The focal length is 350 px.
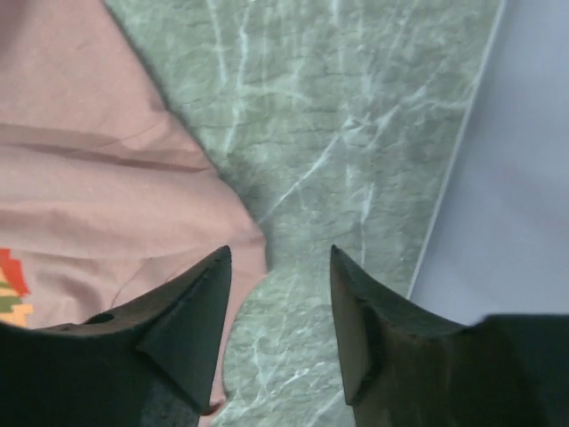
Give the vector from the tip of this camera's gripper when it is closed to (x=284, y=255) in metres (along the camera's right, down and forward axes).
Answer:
(0.001, 0.015, 0.118)

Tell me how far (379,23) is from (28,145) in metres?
0.23

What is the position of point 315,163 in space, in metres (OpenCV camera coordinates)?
(0.017, -0.034, 0.244)

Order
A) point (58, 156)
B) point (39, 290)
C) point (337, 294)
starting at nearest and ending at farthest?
point (337, 294)
point (58, 156)
point (39, 290)

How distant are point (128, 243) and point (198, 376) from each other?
168 millimetres

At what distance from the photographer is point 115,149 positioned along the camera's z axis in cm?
21.6

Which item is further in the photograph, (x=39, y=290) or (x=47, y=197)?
(x=39, y=290)

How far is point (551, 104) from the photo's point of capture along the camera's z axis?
0.22 metres

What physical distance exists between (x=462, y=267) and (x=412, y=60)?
158 millimetres

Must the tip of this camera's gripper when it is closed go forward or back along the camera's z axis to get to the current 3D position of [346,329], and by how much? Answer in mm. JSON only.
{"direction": "back", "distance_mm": 49}

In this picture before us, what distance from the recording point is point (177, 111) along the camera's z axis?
0.21 m

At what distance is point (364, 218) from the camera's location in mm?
267

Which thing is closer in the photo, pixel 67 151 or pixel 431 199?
pixel 67 151

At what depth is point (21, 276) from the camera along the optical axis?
9.21 inches

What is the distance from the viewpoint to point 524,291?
22.3cm

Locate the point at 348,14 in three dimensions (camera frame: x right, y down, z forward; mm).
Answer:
(35, -120, 211)

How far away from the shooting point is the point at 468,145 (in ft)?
0.85

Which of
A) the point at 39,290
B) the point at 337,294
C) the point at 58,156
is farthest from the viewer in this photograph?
the point at 39,290

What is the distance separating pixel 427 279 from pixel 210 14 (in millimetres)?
258

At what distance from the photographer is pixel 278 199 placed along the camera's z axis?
0.816ft

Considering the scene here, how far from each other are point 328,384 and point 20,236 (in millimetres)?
277

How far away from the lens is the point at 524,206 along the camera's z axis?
226 mm

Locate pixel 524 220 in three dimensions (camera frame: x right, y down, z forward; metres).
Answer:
(0.152, 0.005, 0.226)

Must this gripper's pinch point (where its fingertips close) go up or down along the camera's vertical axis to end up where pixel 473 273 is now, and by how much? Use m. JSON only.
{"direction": "down", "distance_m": 0.028}

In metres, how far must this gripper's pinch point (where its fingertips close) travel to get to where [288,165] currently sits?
0.10

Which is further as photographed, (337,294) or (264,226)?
(264,226)

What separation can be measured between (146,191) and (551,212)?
0.835ft
